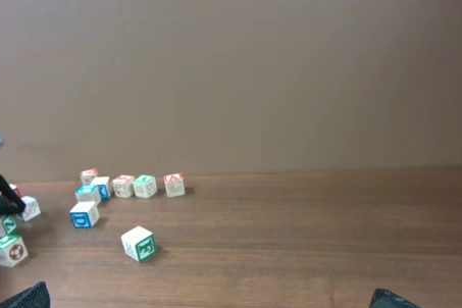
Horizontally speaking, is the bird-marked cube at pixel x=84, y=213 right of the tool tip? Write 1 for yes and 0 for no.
0
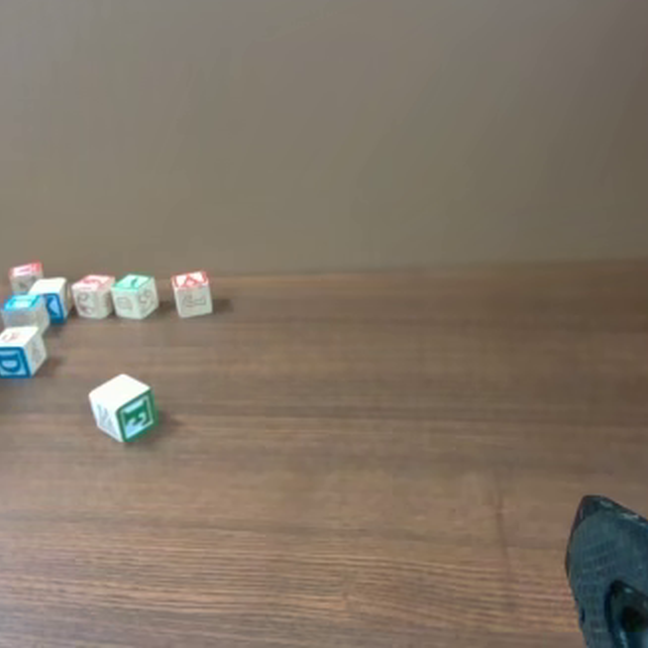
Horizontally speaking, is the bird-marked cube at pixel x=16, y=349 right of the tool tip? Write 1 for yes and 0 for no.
0
